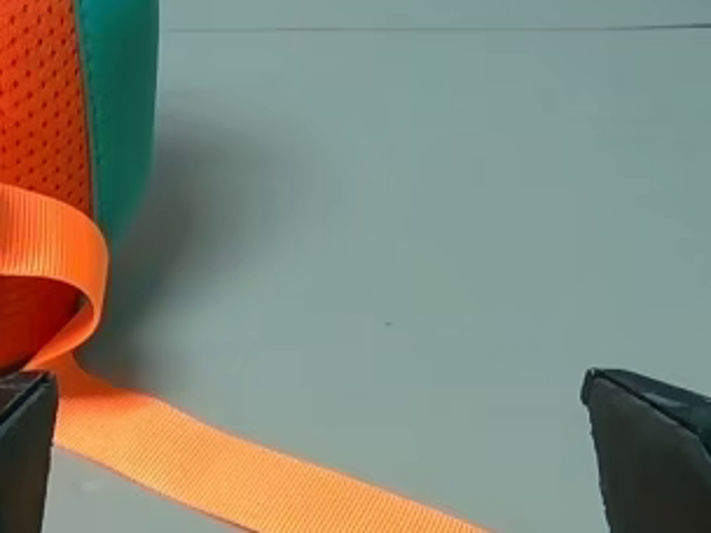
more distant of the surface at <178, 136> / the surface at <99, 213>:
The surface at <178, 136>.
the surface at <532, 335> depth estimate:
288 mm.
the surface at <447, 209> camera depth:
343 mm.
depth reading for the surface at <634, 400>:
115 mm.
depth to the surface at <665, 482>:
106 mm.
the surface at <431, 391> camera distance:
261 mm.
